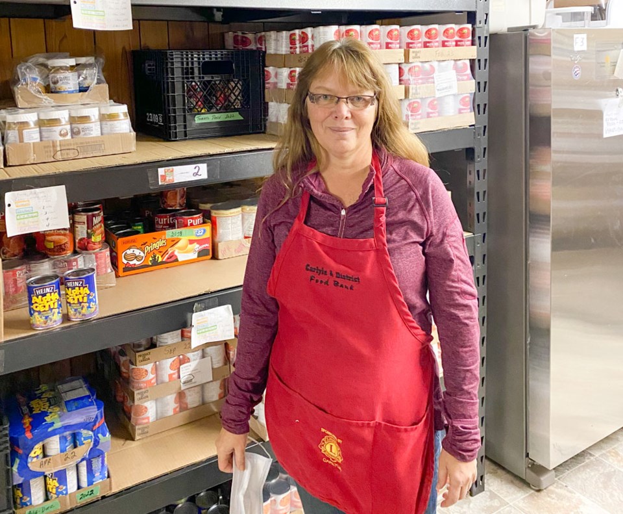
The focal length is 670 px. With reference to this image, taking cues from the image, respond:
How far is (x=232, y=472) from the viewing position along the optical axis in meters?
1.82

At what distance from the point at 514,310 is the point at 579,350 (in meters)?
0.29

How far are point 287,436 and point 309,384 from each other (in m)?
0.15

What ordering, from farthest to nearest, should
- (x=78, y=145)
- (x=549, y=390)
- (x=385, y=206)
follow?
1. (x=549, y=390)
2. (x=78, y=145)
3. (x=385, y=206)

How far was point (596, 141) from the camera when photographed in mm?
2340

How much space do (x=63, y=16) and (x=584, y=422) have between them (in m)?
2.33

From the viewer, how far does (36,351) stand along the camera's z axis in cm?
155

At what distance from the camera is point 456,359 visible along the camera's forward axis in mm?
1401

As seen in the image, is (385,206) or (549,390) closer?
(385,206)

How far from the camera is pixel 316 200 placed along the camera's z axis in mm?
1447

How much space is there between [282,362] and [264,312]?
12 cm

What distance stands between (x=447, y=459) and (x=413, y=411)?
0.12m

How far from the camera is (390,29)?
1.94 meters

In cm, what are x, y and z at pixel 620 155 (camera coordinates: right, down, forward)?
(111, -37, 243)

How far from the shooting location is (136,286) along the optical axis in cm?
185

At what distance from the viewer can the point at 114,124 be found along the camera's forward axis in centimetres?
170

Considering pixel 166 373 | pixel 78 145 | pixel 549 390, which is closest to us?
pixel 78 145

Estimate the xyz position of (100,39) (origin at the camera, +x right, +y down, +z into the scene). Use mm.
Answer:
(-641, -660, 2053)

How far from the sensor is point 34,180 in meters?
1.48

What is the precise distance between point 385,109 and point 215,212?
793 millimetres

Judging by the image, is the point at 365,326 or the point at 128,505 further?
the point at 128,505

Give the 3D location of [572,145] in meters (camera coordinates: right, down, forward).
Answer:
(0.88, -0.38, 2.28)

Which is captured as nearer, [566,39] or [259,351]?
[259,351]
